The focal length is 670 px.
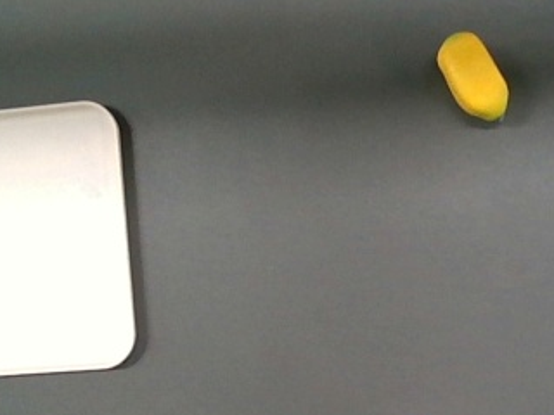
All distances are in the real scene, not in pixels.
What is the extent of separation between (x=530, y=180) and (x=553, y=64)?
11.2 centimetres

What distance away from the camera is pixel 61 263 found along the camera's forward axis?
2.318 feet

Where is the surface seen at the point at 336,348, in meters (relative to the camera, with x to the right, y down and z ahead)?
(0.058, 0.137, 0.638)

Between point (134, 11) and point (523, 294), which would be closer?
point (523, 294)

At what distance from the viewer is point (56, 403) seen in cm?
69.6

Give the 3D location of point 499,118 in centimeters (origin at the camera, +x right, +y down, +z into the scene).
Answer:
(21.2, -8.6, 62.3)

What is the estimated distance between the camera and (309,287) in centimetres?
64.9

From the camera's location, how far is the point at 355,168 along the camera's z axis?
2.130 ft

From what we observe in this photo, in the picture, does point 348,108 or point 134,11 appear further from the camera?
point 134,11

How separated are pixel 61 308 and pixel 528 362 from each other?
46.5 cm

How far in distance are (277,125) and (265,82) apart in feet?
0.145

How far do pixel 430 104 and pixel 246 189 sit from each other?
0.643 ft

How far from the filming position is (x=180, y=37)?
700mm

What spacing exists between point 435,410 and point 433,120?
0.918 feet

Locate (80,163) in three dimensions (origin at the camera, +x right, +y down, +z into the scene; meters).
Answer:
(-0.192, -0.042, 0.711)

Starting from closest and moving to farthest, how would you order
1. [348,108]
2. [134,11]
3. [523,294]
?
[523,294] < [348,108] < [134,11]

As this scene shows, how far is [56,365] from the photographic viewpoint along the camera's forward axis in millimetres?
698

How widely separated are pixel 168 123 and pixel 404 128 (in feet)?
0.764

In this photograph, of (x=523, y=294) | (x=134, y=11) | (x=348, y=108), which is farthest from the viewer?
(x=134, y=11)

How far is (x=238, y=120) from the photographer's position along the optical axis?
68.0cm

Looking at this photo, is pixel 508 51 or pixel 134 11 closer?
pixel 508 51

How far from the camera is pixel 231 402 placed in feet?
2.152

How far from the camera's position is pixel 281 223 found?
2.168ft
